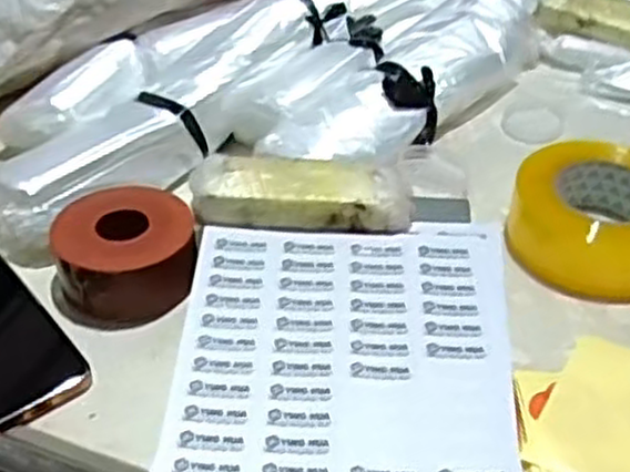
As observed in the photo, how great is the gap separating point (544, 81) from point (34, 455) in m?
0.588

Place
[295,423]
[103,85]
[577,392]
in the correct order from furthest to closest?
[103,85], [577,392], [295,423]

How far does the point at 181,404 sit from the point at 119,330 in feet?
0.343

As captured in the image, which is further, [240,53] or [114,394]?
[240,53]

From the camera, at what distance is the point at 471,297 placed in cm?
56.3

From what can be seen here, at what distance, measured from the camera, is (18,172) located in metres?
0.628

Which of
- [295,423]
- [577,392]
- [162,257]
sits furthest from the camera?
[162,257]

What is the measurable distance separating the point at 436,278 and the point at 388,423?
0.129 meters

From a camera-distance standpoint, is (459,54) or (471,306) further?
(459,54)

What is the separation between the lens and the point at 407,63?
77.2 centimetres

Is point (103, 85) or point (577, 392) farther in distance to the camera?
point (103, 85)

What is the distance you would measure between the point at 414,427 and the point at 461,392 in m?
0.039

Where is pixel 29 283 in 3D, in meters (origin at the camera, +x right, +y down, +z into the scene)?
(-0.204, 0.034, 0.600)

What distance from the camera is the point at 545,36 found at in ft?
2.904

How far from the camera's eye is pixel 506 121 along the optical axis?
2.629 feet

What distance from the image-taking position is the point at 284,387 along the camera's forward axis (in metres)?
0.498

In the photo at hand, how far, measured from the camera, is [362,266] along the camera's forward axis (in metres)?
0.584

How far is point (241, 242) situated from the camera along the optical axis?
1.967 ft

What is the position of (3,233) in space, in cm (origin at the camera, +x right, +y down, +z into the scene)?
(-23.5, -0.2, 63.7)

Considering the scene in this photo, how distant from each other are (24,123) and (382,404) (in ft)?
1.355

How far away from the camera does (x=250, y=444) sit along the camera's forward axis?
0.468m

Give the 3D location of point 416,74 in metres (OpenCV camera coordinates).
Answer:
(0.090, -0.143, 0.752)

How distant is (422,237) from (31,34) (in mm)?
407
